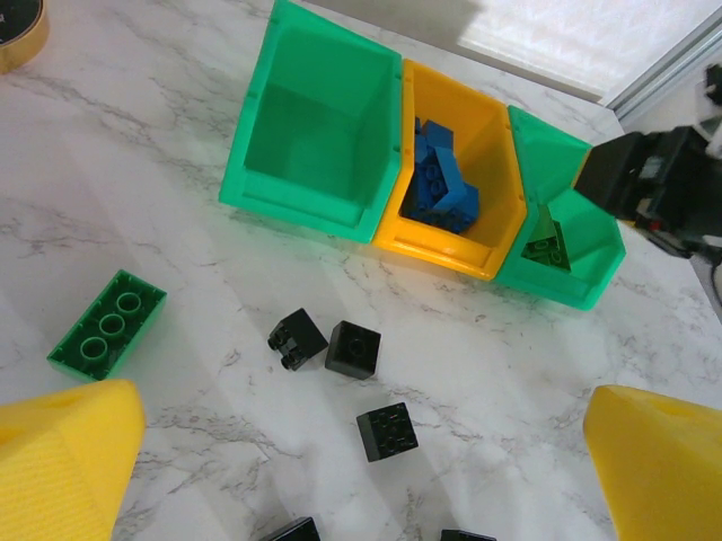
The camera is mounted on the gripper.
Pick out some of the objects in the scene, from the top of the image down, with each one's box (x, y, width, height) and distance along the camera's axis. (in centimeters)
1. green plastic bin: [220, 0, 182, 242], 41.4 cm
2. yellow plastic bin: [372, 60, 155, 221], 45.0 cm
3. green plastic bin: [495, 106, 130, 204], 48.5 cm
4. blue toy brick: [422, 121, 32, 30], 44.5 cm
5. blue toy brick: [414, 134, 15, 32], 42.0 cm
6. blue toy brick: [433, 147, 34, 66], 37.3 cm
7. blue toy brick: [419, 159, 29, 50], 39.1 cm
8. blue toy brick: [403, 172, 30, 48], 39.5 cm
9. blue toy brick: [457, 184, 22, 44], 41.2 cm
10. green toy brick: [528, 205, 28, 40], 45.3 cm
11. blue toy brick: [439, 209, 24, 25], 41.5 cm
12. green toy brick: [47, 269, 120, 113], 25.2 cm
13. black toy brick: [267, 308, 61, 63], 28.8 cm
14. black toy brick: [325, 321, 56, 59], 31.1 cm
15. black toy brick: [356, 402, 63, 60], 29.6 cm

